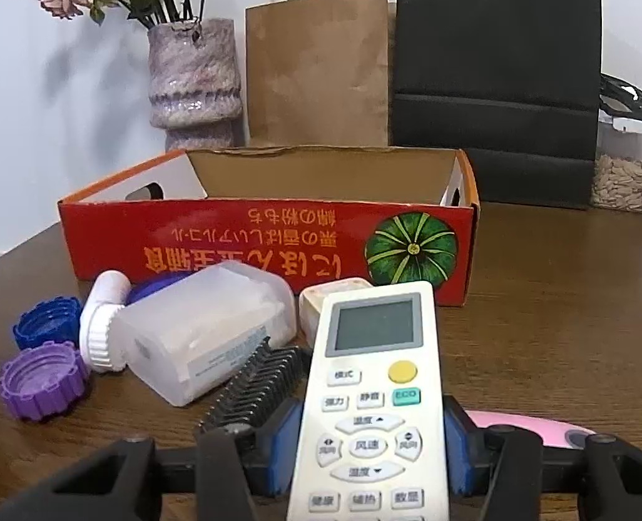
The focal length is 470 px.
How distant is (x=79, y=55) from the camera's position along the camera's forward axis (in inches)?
28.28

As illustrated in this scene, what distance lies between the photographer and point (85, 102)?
2.463ft

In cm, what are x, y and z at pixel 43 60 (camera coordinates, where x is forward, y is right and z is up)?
(73.4, -55.1, 39.9)

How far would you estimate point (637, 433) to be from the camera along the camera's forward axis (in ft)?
0.584

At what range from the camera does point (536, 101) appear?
0.492 meters

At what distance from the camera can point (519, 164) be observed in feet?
1.711

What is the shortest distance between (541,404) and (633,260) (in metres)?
0.259

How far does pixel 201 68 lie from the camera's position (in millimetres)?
568

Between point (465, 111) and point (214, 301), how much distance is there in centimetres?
41.0

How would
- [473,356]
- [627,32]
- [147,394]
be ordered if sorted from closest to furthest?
[147,394], [473,356], [627,32]

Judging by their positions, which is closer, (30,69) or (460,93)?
(460,93)

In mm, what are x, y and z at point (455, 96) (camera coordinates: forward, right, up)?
(517, 156, 199)

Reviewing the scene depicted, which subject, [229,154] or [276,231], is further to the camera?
[229,154]

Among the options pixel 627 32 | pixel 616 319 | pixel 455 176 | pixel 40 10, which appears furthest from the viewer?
pixel 40 10

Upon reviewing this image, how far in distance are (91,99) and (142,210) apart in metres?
0.577

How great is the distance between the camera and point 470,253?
28.6 centimetres

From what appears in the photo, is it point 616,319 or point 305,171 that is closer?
point 616,319

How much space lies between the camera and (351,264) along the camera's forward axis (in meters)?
0.307

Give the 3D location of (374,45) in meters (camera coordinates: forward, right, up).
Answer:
(0.562, 0.064, 0.282)

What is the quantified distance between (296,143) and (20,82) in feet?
2.105

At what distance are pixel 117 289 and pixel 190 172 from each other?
27.7 centimetres

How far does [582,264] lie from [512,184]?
19.2cm

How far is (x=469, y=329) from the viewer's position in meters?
0.278
